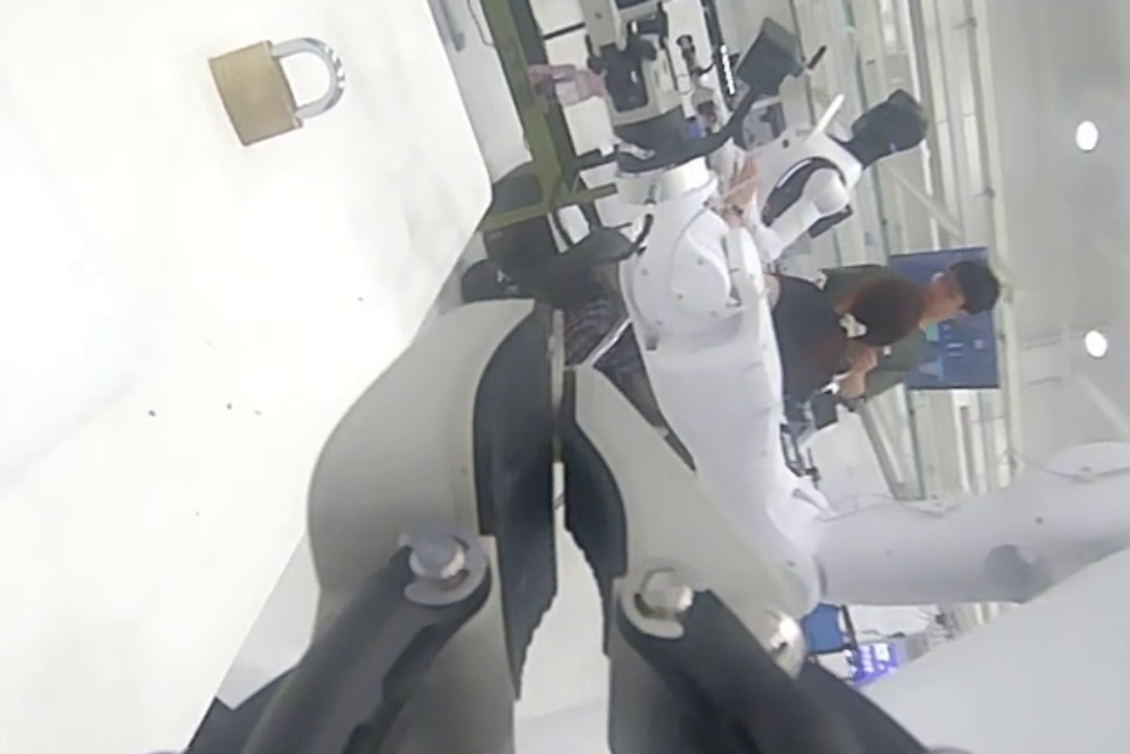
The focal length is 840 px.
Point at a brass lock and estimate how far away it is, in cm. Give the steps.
Location: (249, 80)
Opposite edges: (268, 43), (296, 127)
Span in the image = sqrt((296 - 268)^2 + (127 - 43)^2) = 89 px
Physical span: about 4.2 cm
Depth = focal length * physical span / span in the image = 840 * 4.2 / 89 = 39.6 cm
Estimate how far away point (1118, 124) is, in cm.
444.8
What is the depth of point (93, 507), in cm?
28.0
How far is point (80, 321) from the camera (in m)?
0.294
